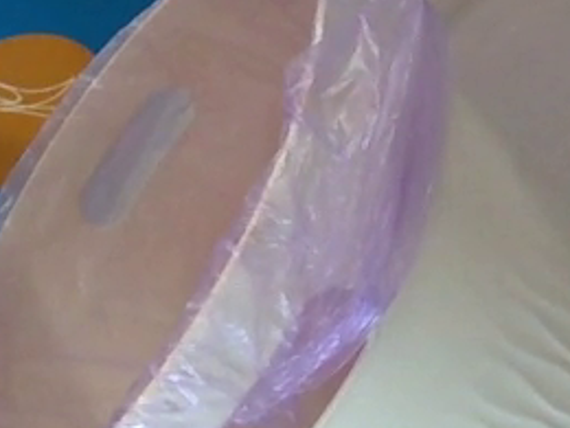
### The spot at [82, 284] or the spot at [459, 396], farther from camera? Reply in plain English.
The spot at [82, 284] is further away.

### Which has the lower depth value, the spot at [176, 251] or the spot at [422, 396]? Reply in plain English.
That's the spot at [422, 396].

### camera to the spot at [312, 378] longer than camera to the spot at [69, 198]? (Y/N)
N

### Quick one: depth of the spot at [415, 319]? Reply in plain English.
I'd say 0.26 metres.

### What's the spatial distance between the spot at [415, 319] and the spot at [459, 396]? Reply in plain English.
Looks like 0.03 metres.

